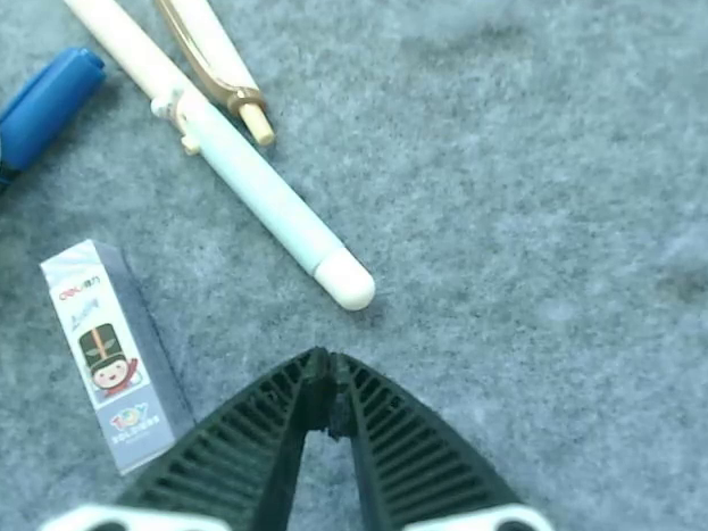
Going by depth from the camera, is pixel column 14, row 387 the nearer one relative to pixel column 584, row 404? Write 1 for yes and 0 for no.
0
Tell me the distance between pixel column 584, row 404 and pixel column 14, row 387.
15.8 centimeters
I'd like the distance from the camera to pixel column 272, row 149.
15.0 centimeters
Pixel column 500, row 225 is how far from the camera?
13.8 centimeters
Could you estimate how far pixel column 524, row 25 is from the camera?
14.5 centimeters
For this image, determine the depth of pixel column 269, row 132.
14.4 centimeters
